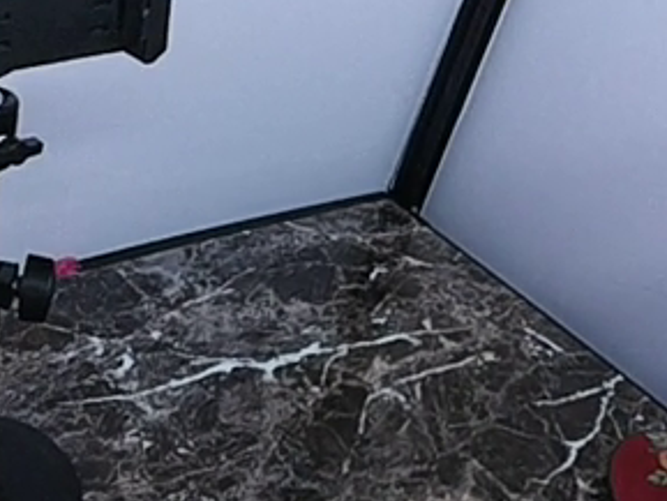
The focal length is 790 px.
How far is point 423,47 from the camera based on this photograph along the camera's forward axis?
0.766m

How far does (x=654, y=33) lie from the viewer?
65.0cm

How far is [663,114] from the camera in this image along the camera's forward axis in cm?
65.8

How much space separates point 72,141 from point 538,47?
44.4cm

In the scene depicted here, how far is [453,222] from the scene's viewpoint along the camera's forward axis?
0.854 metres

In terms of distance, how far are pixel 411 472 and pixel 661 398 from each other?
34.0cm

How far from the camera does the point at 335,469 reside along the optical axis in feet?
1.555

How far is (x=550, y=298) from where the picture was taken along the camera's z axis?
779 millimetres

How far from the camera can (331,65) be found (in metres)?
0.693

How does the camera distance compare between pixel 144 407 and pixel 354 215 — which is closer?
pixel 144 407

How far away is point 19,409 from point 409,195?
1.706 feet

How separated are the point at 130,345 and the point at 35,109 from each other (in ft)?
0.565

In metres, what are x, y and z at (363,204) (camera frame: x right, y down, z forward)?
(0.030, -0.047, 0.811)

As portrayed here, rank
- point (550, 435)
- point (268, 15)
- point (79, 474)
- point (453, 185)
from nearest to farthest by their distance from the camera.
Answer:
1. point (79, 474)
2. point (550, 435)
3. point (268, 15)
4. point (453, 185)

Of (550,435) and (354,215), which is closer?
(550,435)

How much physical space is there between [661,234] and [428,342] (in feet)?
0.819

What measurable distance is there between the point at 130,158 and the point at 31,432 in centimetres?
24.7

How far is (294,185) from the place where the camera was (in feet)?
2.477

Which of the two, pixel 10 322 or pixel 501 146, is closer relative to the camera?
pixel 10 322

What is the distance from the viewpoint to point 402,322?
0.627 m

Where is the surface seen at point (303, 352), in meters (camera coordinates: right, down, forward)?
(-0.022, 0.072, 0.561)

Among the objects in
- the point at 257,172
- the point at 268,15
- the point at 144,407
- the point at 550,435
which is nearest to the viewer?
the point at 144,407

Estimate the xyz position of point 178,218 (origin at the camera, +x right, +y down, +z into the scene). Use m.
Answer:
(-0.131, -0.029, 0.665)
